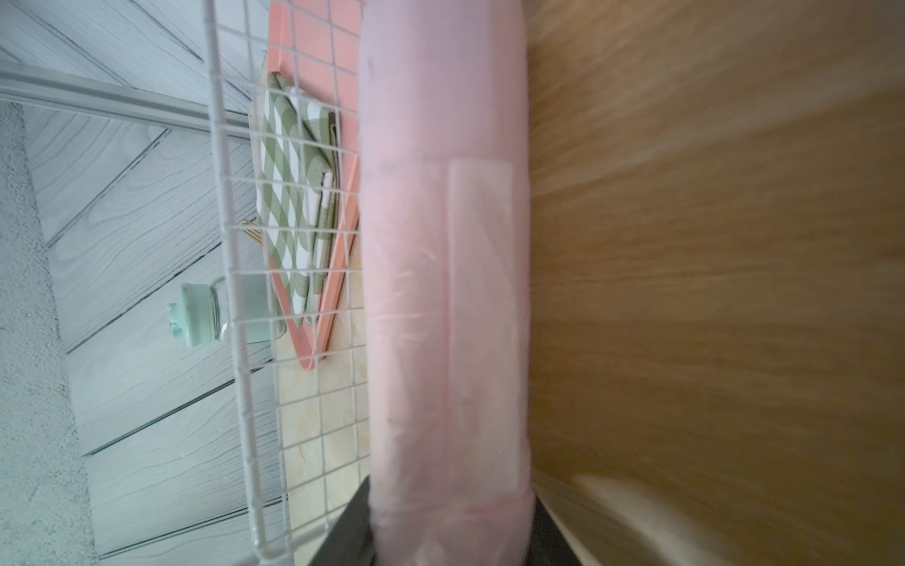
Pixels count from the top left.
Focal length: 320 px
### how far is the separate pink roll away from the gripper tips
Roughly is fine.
100 mm

